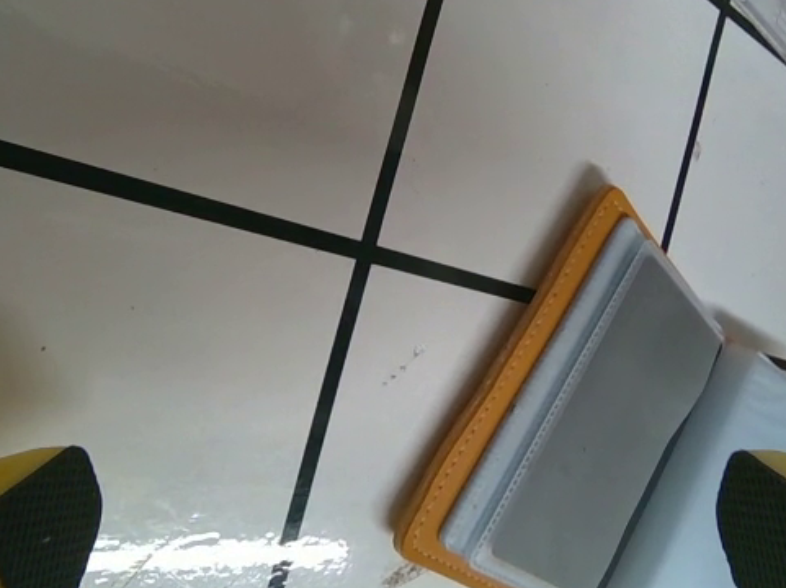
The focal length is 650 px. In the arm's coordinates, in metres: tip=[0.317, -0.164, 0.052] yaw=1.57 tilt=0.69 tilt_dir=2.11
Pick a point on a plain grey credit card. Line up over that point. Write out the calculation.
Plain grey credit card: pixel (623, 396)
Where the gripper would land: (282, 392)
Error right in the picture ≈ 0.094 m
Error up in the picture ≈ -0.017 m
Picture right, in the arm's axes = (cos(yaw), sin(yaw)) = (cos(1.57), sin(1.57)) = (0.001, 1.000)
Picture up, in the arm's axes = (-sin(yaw), cos(yaw)) = (-1.000, 0.001)
Move = error right · picture right + error up · picture up = 0.094 · (0.001, 1.000) + (-0.017) · (-1.000, 0.001) = (0.017, 0.094) m
New position = tip + move = (0.317, -0.164) + (0.017, 0.094) = (0.334, -0.070) m
Distance to move = √(0.017² + 0.094²) = 0.096 m
Lined up before the move (within 0.02 m)? 0.096 ≥ 0.02, so no
